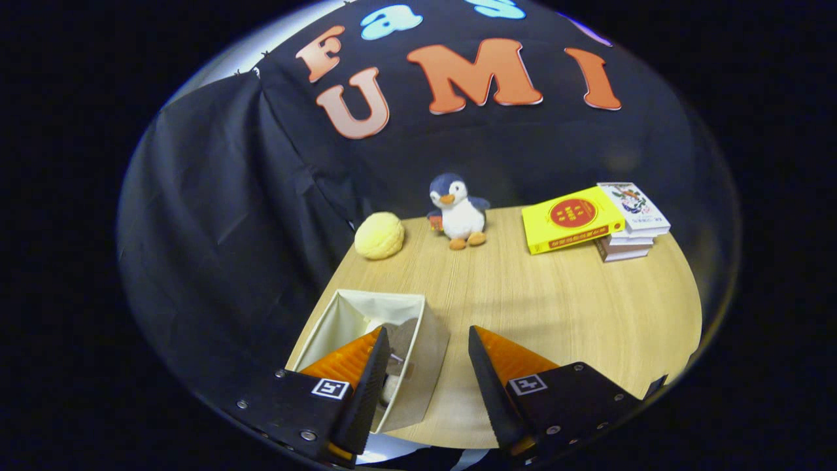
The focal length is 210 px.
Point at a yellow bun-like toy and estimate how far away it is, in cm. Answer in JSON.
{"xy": [379, 236], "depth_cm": 61.2}
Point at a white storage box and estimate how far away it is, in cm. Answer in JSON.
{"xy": [358, 309], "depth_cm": 41.3}
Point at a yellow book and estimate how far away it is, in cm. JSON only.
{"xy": [571, 220], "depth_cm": 44.5}
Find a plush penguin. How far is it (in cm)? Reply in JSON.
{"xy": [463, 208], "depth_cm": 55.6}
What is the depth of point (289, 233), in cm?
88.6
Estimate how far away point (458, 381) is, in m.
0.32
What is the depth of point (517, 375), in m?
0.08
